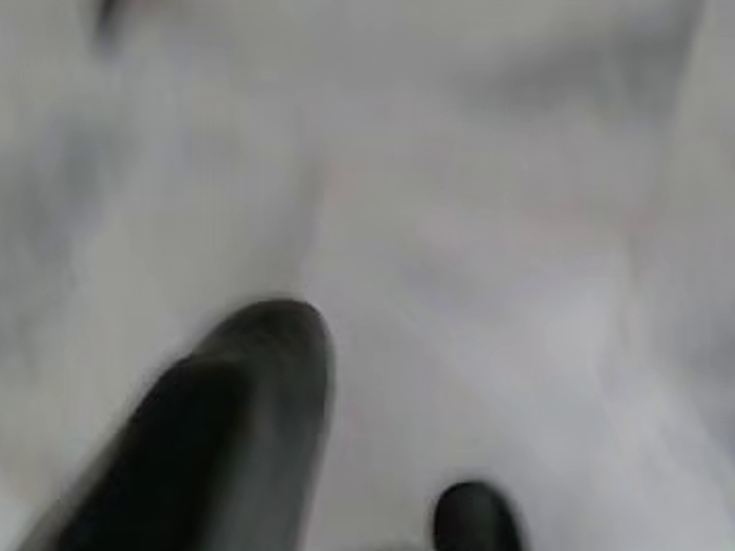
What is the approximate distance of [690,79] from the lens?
74.4 cm

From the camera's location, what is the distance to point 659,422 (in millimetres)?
617

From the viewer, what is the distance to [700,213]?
0.675 m

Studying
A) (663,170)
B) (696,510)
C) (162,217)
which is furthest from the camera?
(162,217)

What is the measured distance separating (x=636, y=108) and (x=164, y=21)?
0.478 metres

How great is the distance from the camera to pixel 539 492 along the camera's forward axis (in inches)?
24.43

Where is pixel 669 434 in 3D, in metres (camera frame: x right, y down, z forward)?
(0.231, 0.121, 0.612)

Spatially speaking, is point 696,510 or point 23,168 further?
point 23,168

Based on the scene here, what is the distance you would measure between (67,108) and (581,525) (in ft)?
2.084

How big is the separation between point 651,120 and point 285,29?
1.229ft

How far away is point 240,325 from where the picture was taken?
84mm

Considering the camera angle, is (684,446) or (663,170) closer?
(684,446)

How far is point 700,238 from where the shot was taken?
66.5 cm

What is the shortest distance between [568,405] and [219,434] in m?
0.603

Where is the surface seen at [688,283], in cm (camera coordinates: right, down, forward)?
(25.9, 0.6, 65.1)

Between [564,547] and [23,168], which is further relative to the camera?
[23,168]

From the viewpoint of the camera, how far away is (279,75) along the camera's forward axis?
85.1 centimetres

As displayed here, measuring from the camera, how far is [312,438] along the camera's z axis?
0.302ft

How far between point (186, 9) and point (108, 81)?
0.353ft

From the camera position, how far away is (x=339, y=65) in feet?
2.774

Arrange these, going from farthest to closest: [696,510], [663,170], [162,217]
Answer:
[162,217] → [663,170] → [696,510]

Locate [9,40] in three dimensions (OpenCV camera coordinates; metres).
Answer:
(-0.361, -0.238, 0.897)

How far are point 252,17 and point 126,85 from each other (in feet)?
0.468
